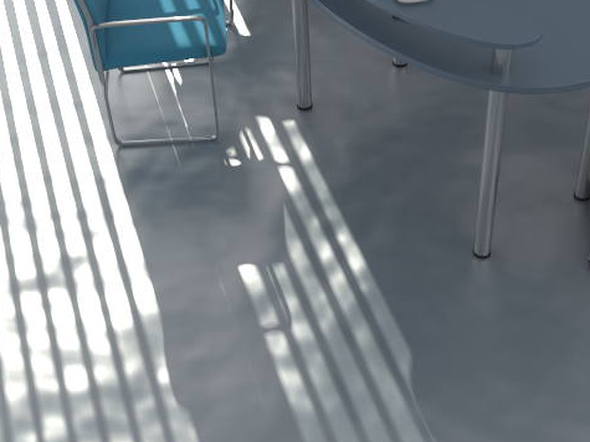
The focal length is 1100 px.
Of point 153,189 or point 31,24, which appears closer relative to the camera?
point 153,189

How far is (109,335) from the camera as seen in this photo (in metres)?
3.55

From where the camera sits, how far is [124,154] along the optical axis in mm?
4225

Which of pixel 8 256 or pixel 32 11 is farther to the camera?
pixel 32 11

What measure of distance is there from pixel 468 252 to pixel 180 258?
0.99m

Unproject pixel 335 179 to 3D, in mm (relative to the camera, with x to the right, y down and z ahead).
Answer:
(153, -153, 4068)

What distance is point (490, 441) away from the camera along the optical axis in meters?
3.17

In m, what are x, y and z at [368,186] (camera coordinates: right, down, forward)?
(0.27, -0.12, 4.03)

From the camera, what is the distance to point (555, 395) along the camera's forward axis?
3.28 meters

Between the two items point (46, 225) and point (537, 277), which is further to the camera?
point (46, 225)

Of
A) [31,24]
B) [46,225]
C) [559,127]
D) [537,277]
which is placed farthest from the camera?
[31,24]

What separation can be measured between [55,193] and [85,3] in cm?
70

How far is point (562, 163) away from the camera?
13.4 feet

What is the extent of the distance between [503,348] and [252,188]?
3.76 feet

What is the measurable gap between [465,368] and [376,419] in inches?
13.3

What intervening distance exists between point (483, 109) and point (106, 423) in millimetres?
1973

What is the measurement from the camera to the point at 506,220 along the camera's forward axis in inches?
152

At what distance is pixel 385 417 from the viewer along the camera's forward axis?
10.7ft

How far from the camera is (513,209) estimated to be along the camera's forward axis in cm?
391

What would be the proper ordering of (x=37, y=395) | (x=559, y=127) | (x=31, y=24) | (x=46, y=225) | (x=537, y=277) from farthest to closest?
1. (x=31, y=24)
2. (x=559, y=127)
3. (x=46, y=225)
4. (x=537, y=277)
5. (x=37, y=395)

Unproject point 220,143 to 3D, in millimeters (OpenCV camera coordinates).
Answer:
(-283, -296, 4253)

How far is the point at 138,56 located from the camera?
402 centimetres

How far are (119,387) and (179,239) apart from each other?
2.19ft
